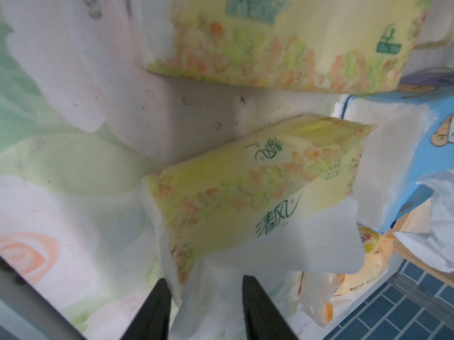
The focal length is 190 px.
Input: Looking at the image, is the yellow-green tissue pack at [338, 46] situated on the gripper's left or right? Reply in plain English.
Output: Right, as far as I can tell.
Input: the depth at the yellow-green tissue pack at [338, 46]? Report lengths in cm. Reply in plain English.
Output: Close to 7.4 cm.
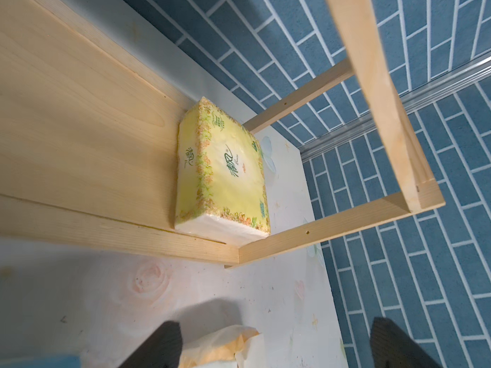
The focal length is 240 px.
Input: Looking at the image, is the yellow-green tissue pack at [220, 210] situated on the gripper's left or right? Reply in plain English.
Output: Left, as far as I can tell.
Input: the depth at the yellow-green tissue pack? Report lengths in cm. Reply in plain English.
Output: Close to 19.8 cm.
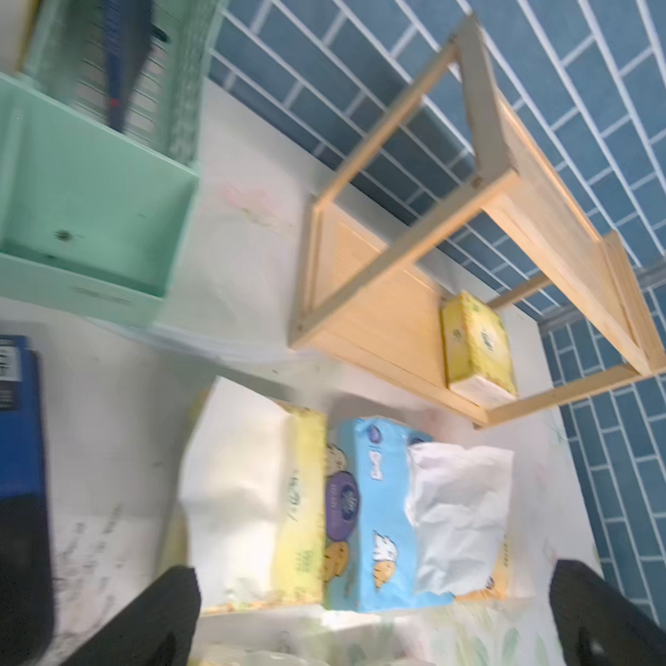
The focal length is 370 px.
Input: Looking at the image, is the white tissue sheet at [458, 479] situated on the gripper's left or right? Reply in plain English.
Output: Right, as far as I can tell.
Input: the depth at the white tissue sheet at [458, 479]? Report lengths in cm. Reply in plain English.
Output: Close to 32.9 cm.
